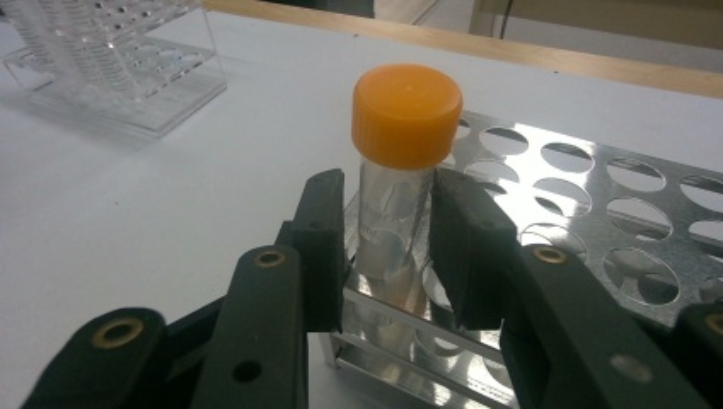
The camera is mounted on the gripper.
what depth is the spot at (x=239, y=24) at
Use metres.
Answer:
Roughly 0.422 metres from the viewpoint.
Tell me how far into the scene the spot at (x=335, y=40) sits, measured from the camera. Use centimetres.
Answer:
Approximately 38.9 centimetres.
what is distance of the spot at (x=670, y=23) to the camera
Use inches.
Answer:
Somewhere near 45.3 inches.
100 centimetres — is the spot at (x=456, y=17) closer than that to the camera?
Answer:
No.
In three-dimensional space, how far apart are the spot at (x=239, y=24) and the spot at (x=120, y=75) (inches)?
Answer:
roughly 7.8 inches
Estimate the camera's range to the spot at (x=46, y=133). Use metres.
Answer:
I'd say 0.279 metres.
